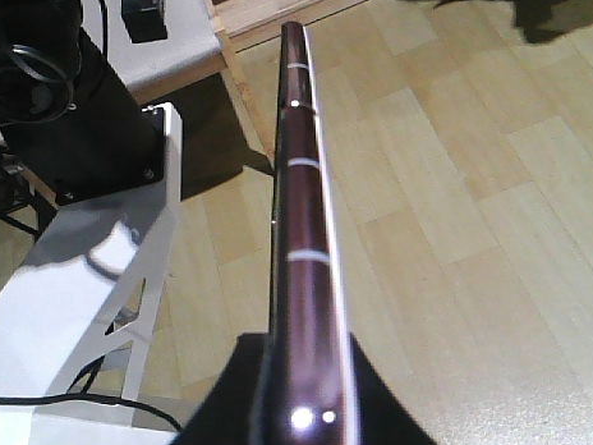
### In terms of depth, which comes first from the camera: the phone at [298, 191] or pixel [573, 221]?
phone at [298, 191]

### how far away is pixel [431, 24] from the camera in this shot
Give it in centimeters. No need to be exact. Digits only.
165

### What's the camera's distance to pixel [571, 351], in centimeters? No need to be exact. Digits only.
112

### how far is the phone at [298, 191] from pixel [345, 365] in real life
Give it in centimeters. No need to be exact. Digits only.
4

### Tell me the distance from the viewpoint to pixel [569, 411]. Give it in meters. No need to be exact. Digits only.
1.06

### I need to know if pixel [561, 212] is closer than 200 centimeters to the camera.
yep

